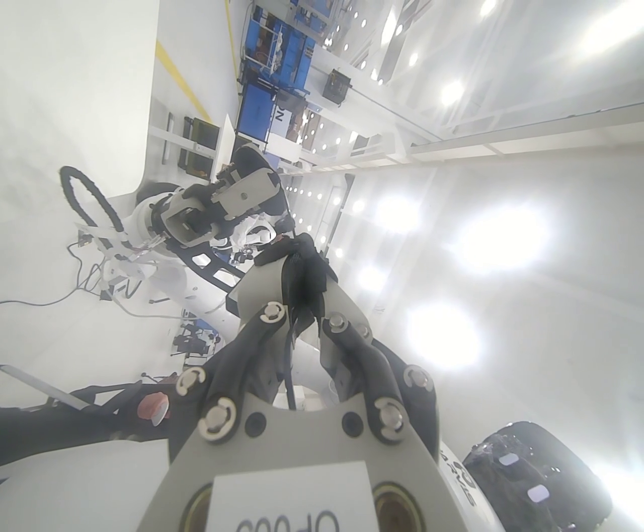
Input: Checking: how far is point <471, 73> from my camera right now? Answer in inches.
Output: roughly 164 in
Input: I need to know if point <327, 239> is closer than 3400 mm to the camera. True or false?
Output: false
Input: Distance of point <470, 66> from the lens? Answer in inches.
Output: roughly 164 in
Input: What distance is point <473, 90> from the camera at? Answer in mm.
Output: roughly 4148 mm
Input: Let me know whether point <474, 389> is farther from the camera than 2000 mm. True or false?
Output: true
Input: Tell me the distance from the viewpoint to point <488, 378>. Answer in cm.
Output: roughly 365 cm
